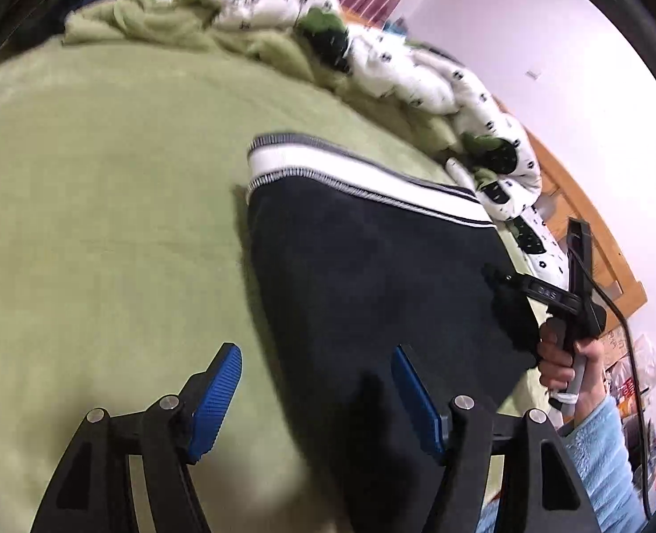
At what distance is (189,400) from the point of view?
6.8 centimetres

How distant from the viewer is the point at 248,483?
0.361 ft

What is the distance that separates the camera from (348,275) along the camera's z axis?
0.169 meters

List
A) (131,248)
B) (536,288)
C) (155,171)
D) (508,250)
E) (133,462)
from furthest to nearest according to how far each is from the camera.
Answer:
(508,250) > (536,288) > (155,171) > (131,248) > (133,462)

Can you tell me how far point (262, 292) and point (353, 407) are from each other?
3.61 inches

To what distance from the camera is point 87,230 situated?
0.136 metres

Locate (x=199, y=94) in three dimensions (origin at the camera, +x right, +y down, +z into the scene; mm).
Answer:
(-185, -257, 313)

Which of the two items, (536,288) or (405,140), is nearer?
(536,288)

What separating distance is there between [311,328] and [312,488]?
0.101 metres

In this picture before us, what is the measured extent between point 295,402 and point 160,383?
0.271ft

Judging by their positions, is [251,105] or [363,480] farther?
[251,105]

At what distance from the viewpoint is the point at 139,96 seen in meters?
0.248

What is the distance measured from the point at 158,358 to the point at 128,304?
39 mm

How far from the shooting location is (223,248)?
193mm

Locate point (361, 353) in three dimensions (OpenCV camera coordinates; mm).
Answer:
(19, 48, 146)

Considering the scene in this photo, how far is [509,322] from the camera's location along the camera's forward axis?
0.789 ft

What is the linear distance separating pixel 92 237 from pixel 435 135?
0.759 metres

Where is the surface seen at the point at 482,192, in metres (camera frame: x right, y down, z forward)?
(0.443, -0.214, 0.677)

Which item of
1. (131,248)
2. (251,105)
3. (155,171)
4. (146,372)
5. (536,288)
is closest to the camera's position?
(146,372)

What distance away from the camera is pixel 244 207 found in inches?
8.99

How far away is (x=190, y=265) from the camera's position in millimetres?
170

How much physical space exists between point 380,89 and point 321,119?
0.233 metres

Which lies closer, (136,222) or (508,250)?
(136,222)
